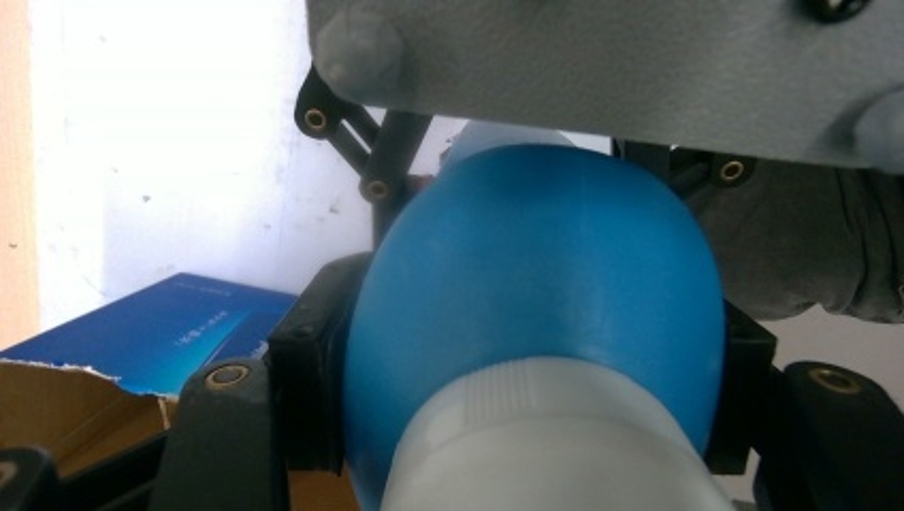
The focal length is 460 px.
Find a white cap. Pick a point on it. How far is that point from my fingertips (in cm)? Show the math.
Where the fingertips would meet: pixel (491, 286), depth ≈ 11.4 cm
White cap: pixel (540, 435), depth ≈ 4.9 cm
Forward = object depth - fingertip depth = 4.9 - 11.4 = -6.5 cm
Right of the fingertips ≈ 0.0 cm
Down from the fingertips ≈ 1.2 cm
Straight-line distance = √(forward² + right² + down²) = √((-6.5)² + 0.0² + 1.2²) = 6.6 cm
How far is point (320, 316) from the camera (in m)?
0.081
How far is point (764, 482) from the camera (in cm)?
6.9
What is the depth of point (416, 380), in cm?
6.7
